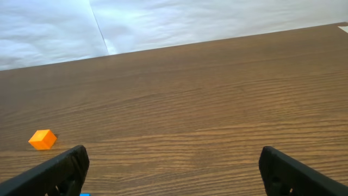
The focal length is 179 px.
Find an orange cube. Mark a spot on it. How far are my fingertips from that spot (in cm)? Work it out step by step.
Where the fingertips would meet: at (173, 154), depth ~ 9.9 cm
Orange cube: at (43, 138), depth ~ 31.7 cm
Forward = object depth - fingertip depth = 31.7 - 9.9 = 21.8 cm
Right of the fingertips ~ -23.3 cm
Down from the fingertips ~ 3.9 cm
Total distance = sqrt(forward**2 + right**2 + down**2) = sqrt(21.8**2 + (-23.3)**2 + 3.9**2) = 32.1 cm
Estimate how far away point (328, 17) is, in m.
0.58
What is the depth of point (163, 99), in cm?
39.9
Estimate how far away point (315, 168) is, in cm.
23.9
